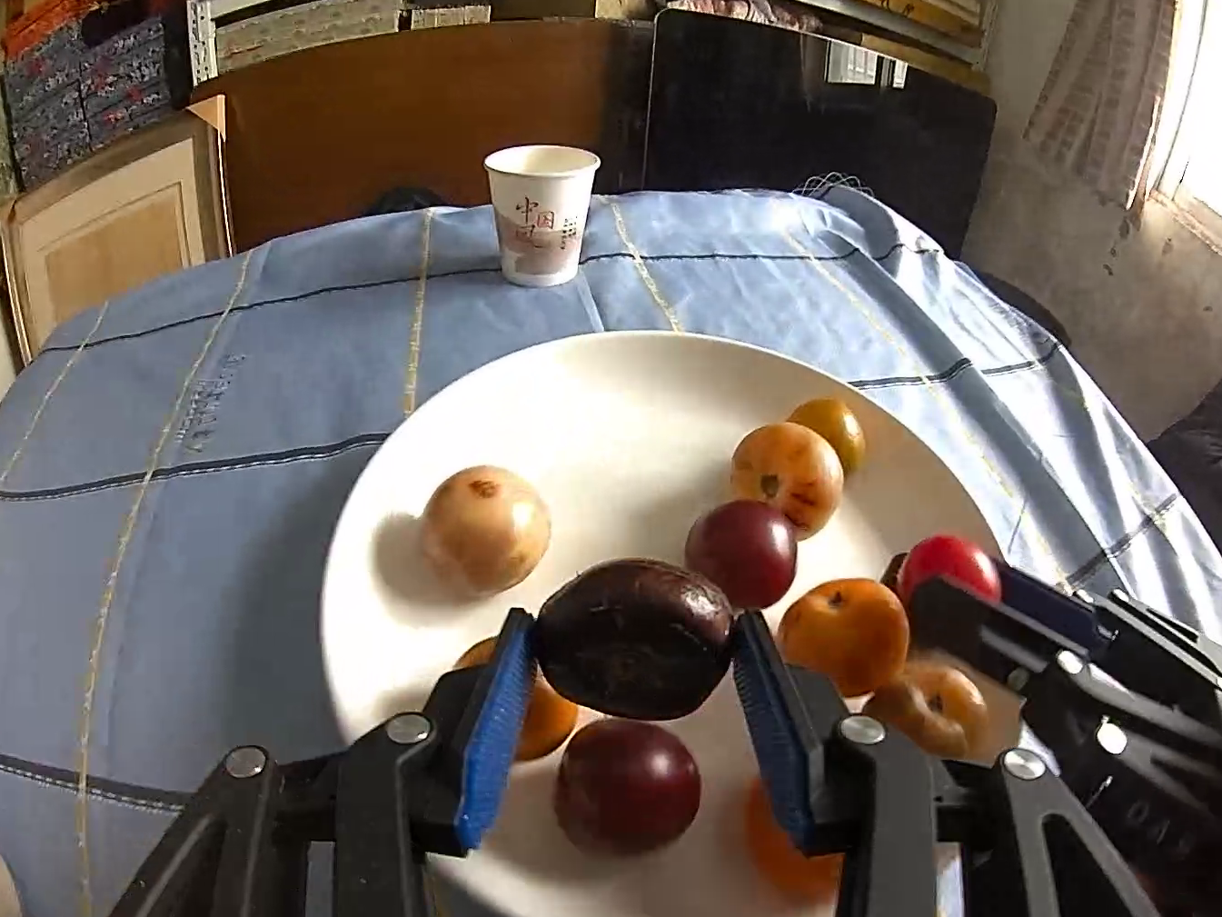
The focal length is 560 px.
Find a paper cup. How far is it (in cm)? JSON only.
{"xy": [542, 215], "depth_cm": 31.6}
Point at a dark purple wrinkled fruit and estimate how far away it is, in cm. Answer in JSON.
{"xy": [638, 652], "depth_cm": 11.0}
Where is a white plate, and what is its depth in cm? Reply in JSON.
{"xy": [606, 397], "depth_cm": 25.9}
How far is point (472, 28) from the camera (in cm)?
77.0
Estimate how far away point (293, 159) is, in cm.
81.7
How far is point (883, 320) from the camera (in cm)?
38.2
